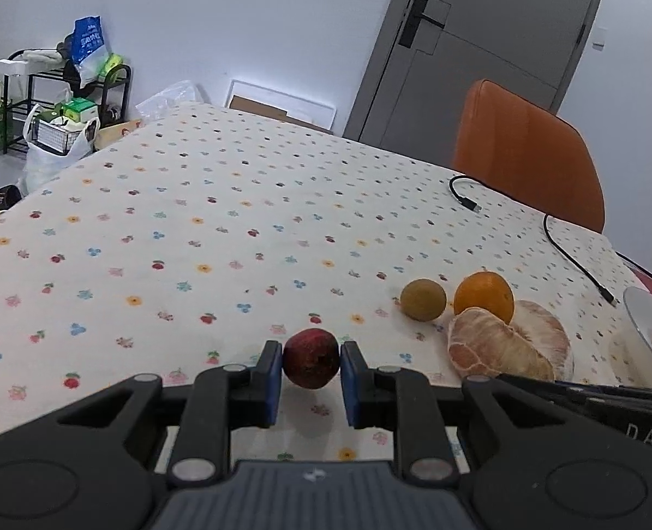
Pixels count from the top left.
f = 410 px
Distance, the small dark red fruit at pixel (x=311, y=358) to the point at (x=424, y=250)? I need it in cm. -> 20.5
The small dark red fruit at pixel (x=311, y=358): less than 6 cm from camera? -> No
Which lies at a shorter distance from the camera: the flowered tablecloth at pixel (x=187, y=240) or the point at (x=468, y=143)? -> flowered tablecloth at pixel (x=187, y=240)
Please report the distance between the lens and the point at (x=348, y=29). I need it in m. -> 1.454
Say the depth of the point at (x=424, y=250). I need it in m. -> 0.324
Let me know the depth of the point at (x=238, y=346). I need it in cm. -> 18.1
